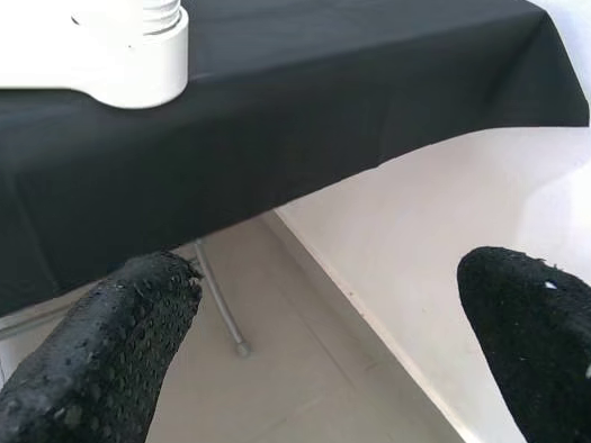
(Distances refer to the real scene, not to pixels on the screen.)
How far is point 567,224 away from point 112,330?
1.877 feet

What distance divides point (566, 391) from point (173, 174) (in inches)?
9.91

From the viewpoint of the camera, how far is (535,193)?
547mm

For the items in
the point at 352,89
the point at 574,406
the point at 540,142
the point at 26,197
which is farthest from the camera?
the point at 540,142

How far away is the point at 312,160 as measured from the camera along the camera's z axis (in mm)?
359

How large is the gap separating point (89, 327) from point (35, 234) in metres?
0.222

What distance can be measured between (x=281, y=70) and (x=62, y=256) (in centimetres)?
18.2

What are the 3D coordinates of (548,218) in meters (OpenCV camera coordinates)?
(0.300, -0.003, 0.543)

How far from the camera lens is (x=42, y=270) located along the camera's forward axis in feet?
0.886

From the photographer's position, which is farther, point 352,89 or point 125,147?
point 352,89

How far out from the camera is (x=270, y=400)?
85.0cm

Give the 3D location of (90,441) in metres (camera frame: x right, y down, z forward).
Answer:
(-0.027, 0.029, 0.060)

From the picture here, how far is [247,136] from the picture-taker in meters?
0.304

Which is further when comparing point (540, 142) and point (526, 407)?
point (540, 142)

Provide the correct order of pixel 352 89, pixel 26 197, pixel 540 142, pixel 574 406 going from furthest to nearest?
pixel 540 142 > pixel 352 89 > pixel 26 197 > pixel 574 406

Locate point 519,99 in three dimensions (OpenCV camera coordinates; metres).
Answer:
(0.230, -0.125, 0.472)

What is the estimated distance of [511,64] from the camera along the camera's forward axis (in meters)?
0.449

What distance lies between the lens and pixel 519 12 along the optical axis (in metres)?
0.437

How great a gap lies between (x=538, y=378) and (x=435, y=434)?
2.858 feet

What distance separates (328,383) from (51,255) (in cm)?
70.0

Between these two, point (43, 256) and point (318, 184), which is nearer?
point (43, 256)

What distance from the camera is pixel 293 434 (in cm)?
82.6

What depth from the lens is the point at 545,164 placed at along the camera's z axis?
20.67 inches
